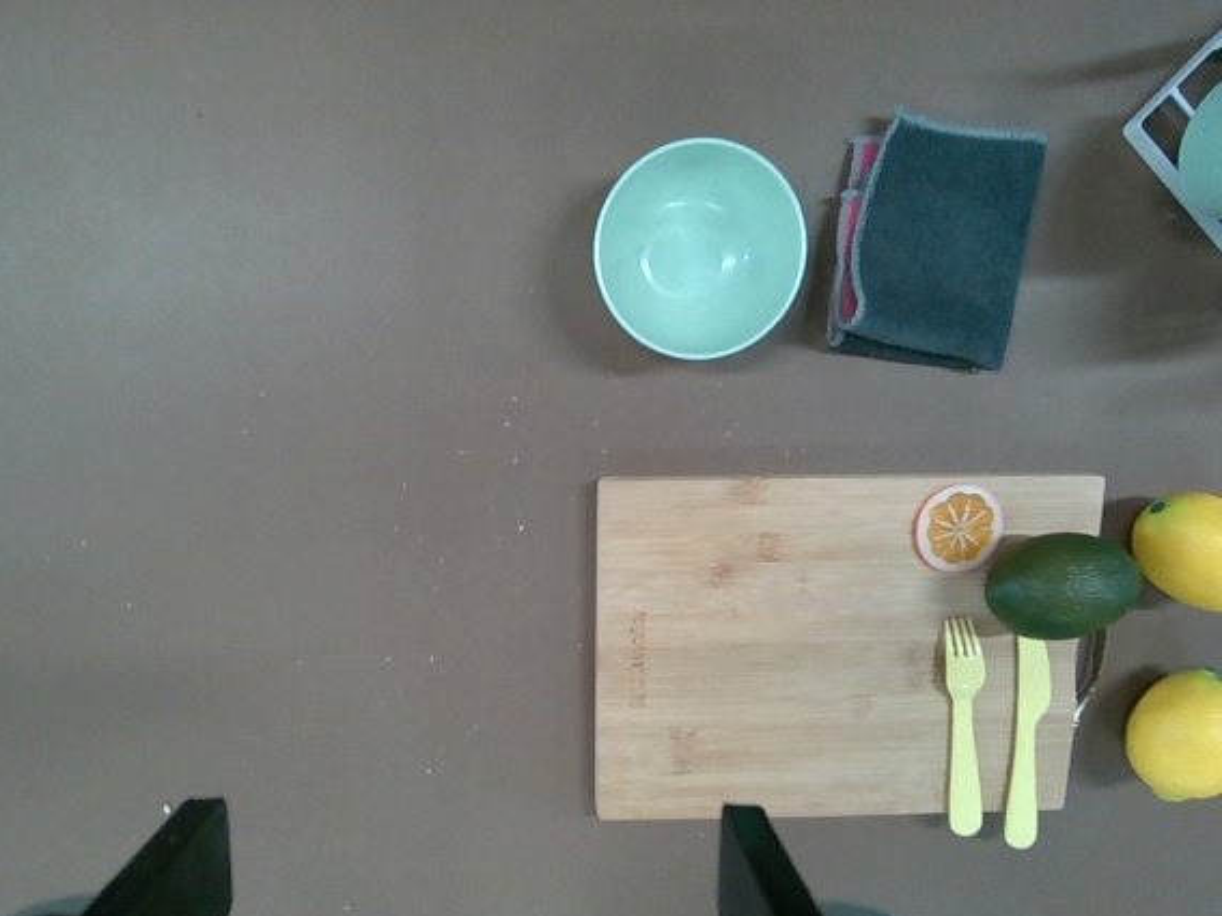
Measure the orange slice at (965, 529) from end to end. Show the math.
Real size: about 5.6 cm
Edge pixels: (914, 529), (1001, 529)
Size in pixels = 1001 - 914 = 87 px
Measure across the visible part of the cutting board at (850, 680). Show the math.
Real size: about 23.5 cm
Edge pixels: (848, 476), (852, 812)
Size in pixels = sqrt((852 - 848)^2 + (812 - 476)^2) = 336 px
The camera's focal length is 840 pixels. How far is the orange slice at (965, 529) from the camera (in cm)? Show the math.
Depth = focal length * real size / size in pixels = 840 * 5.6 / 87 = 54.1 cm
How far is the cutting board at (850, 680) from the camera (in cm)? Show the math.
Depth = focal length * real size / size in pixels = 840 * 23.5 / 336 = 58.8 cm
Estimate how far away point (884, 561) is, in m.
0.540
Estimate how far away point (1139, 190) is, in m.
0.511
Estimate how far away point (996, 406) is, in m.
0.535
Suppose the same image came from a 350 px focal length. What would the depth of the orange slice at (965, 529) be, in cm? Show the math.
Depth = focal length * real size / size in pixels = 350 * 5.6 / 87 = 22.5 cm
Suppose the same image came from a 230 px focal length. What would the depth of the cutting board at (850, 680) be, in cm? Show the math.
Depth = focal length * real size / size in pixels = 230 * 23.5 / 336 = 16.1 cm
